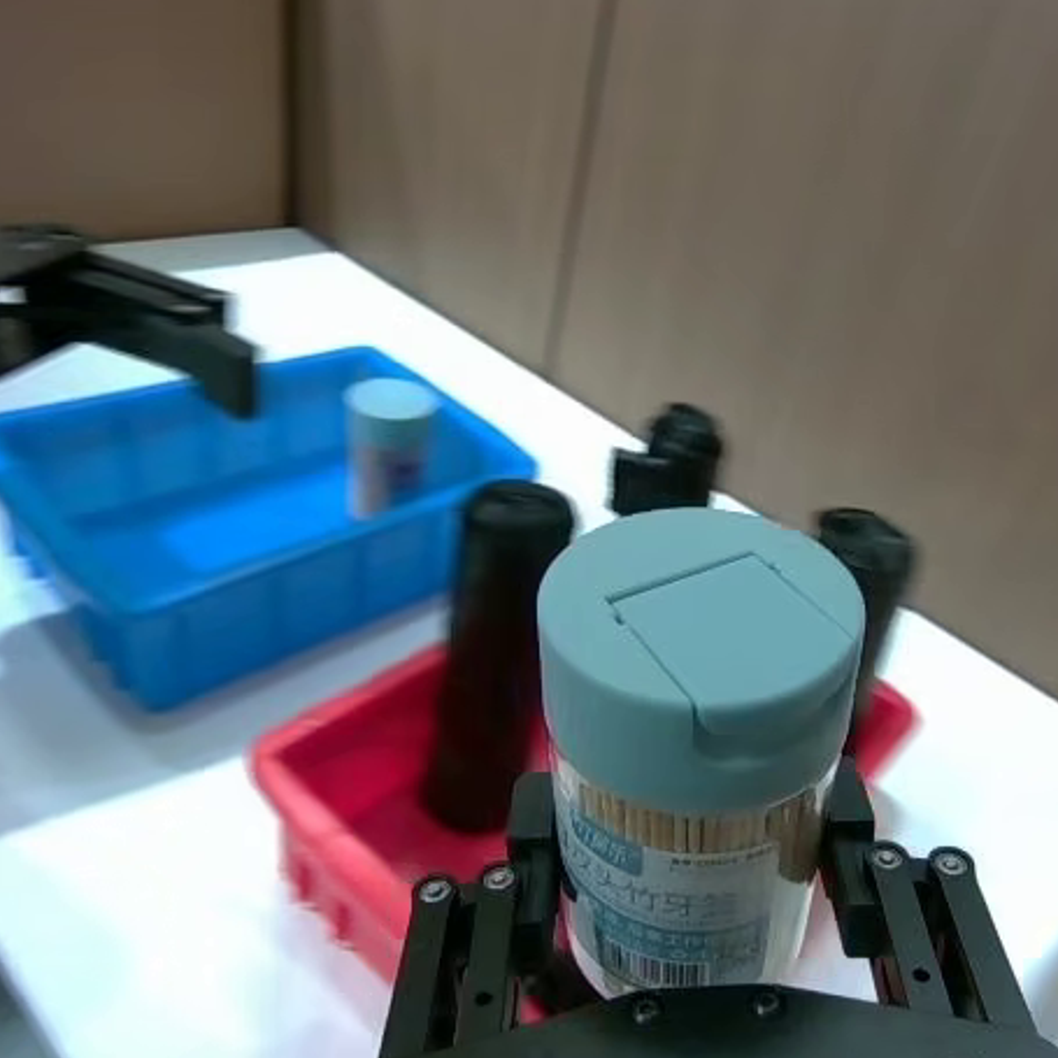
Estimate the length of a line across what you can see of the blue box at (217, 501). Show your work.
Physical span ≈ 23.7 cm
Endpoints: (47, 575), (455, 400)
Apparent span = √((455 − 47)² + (575 − 400)²) = 444 px
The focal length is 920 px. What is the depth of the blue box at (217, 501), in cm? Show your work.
Distance = focal length × physical span ÷ apparent span = 920 × 23.7 ÷ 444 = 49.1 cm
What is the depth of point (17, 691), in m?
0.41
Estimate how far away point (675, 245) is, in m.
0.65
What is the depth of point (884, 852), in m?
0.14
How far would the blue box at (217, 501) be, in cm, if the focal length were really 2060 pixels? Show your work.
Distance = focal length × physical span ÷ apparent span = 2060 × 23.7 ÷ 444 = 110.0 cm
